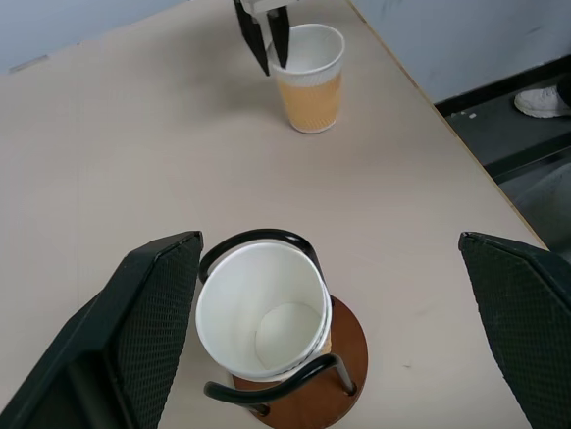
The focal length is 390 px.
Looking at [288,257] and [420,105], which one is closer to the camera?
[288,257]

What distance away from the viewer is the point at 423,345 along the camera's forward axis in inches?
10.82

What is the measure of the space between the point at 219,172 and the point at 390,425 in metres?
0.272

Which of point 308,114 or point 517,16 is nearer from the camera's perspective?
point 308,114

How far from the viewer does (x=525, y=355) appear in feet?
0.248

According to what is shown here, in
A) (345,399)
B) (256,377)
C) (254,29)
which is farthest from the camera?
(254,29)

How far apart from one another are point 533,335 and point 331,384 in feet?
0.709

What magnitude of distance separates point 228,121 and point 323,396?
0.298 m

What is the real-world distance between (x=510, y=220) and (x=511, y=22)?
2.977ft

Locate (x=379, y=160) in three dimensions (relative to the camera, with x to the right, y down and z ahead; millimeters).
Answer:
(88, -51, 362)

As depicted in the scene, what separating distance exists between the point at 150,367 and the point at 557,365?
0.239ft

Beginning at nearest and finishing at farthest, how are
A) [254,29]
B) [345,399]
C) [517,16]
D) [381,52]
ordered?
[345,399], [254,29], [381,52], [517,16]

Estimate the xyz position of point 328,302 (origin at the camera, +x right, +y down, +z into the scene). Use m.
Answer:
(0.023, 0.048, 0.209)

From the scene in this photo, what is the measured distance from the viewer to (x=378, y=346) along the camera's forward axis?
28.2 cm

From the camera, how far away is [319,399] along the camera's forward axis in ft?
0.865

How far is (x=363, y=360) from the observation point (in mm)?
271

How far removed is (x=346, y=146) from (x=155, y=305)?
32.6cm

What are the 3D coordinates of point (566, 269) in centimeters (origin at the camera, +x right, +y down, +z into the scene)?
(5.3, 1.0, 7.2)

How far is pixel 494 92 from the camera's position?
115.9 centimetres

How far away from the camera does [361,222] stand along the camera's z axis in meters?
0.335

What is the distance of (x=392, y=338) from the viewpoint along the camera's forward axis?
0.282 metres

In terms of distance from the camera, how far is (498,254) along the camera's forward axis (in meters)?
0.085
